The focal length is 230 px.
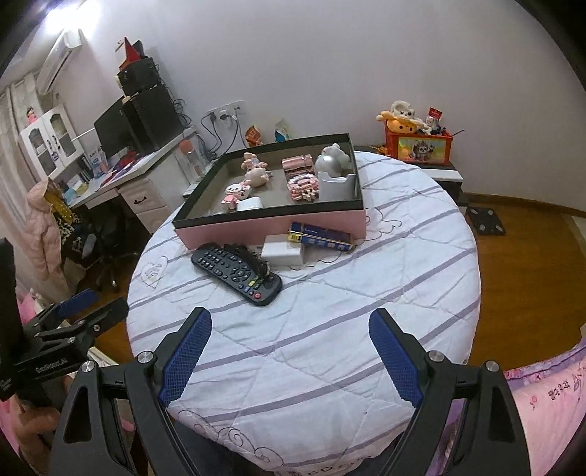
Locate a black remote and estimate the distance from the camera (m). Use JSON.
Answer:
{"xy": [238, 273], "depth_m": 0.276}

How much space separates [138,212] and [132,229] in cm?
93.0

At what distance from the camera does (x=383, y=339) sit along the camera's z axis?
0.09 metres

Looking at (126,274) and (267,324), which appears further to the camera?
(126,274)

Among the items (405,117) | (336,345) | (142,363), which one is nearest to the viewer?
(142,363)

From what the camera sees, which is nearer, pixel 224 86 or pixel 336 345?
pixel 336 345

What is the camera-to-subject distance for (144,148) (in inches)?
39.49

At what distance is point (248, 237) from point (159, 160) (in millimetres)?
1061

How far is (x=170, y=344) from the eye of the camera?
7.8cm

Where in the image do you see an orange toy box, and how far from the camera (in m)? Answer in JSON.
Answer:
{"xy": [419, 145], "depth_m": 0.851}

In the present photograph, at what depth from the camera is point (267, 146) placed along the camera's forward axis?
0.44m

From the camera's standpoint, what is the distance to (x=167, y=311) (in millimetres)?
274

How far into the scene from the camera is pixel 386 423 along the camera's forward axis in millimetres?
137

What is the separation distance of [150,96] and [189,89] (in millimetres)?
270

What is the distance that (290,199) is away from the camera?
14.57 inches

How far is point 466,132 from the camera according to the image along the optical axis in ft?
2.88

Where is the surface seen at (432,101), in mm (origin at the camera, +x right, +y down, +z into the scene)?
(776, -805, 833)

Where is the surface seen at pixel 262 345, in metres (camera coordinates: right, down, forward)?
(-0.027, 0.096, 0.215)

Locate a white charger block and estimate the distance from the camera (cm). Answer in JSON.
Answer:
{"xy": [282, 251], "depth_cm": 27.6}

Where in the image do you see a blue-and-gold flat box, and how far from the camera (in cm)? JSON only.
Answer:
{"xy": [321, 236], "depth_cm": 26.9}

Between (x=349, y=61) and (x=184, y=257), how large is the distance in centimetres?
116.8
